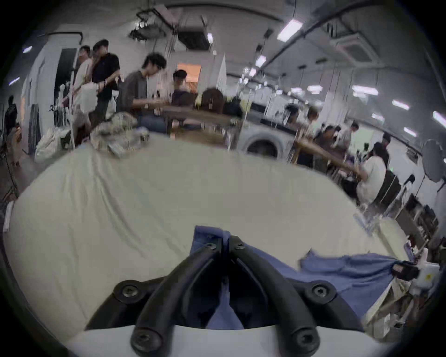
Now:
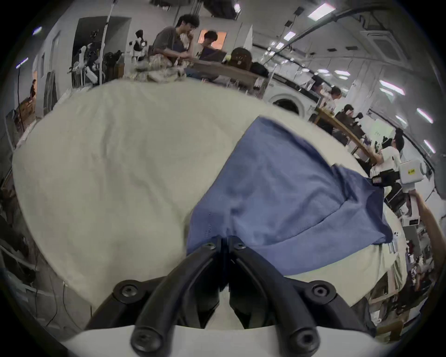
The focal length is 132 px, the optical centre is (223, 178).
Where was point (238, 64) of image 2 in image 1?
[210, 108]
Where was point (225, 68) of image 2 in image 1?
[196, 114]
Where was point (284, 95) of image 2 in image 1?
[260, 135]
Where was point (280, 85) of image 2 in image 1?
[255, 125]
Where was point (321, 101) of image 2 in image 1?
[299, 133]
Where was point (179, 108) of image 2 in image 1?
[136, 225]
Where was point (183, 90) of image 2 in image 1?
[144, 173]
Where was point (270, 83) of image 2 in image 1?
[244, 125]
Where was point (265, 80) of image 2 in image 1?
[239, 122]
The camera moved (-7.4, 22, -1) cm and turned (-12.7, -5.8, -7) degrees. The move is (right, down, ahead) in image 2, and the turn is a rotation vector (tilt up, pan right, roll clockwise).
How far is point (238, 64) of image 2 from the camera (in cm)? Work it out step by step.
Match in image 1: (210, 108)
Lens distortion: too large to triangulate
Estimated depth: about 99.2 cm
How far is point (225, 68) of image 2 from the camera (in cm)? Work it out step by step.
Match in image 1: (196, 114)
Lens distortion: too large to triangulate
Estimated depth: about 103.5 cm
